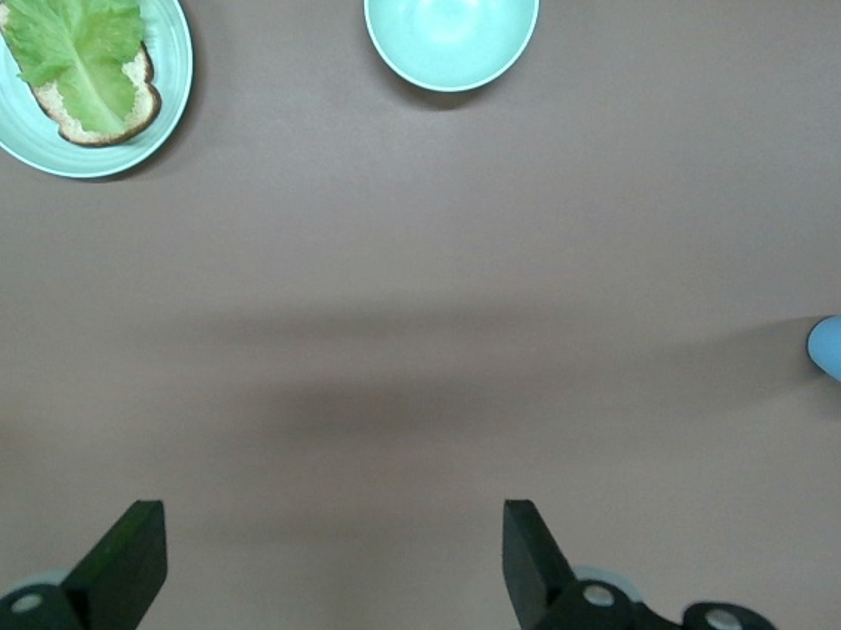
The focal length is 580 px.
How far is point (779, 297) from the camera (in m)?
0.538
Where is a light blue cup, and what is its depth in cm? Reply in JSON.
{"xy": [450, 0], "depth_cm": 48.1}
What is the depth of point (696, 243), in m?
0.528
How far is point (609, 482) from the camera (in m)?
0.571
